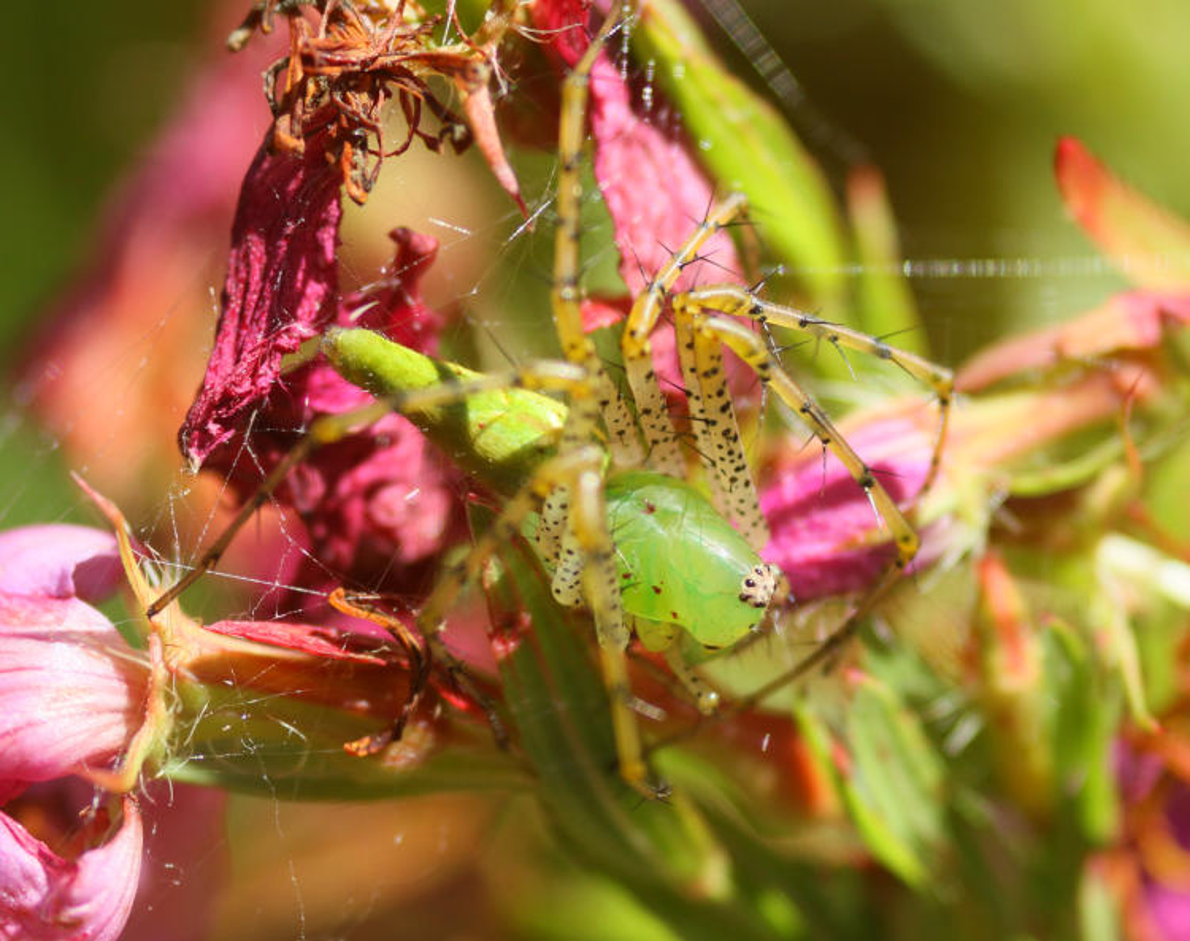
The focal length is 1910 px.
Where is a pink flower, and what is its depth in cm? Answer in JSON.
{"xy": [841, 508], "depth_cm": 6.9}
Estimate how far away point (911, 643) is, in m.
0.077
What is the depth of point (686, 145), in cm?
7.1
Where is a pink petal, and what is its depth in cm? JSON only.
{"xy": [370, 464], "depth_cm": 6.6}
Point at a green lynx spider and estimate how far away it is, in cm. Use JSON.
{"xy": [633, 459], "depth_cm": 6.8}
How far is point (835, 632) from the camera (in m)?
0.070
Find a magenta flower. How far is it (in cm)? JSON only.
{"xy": [275, 407], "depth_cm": 6.3}
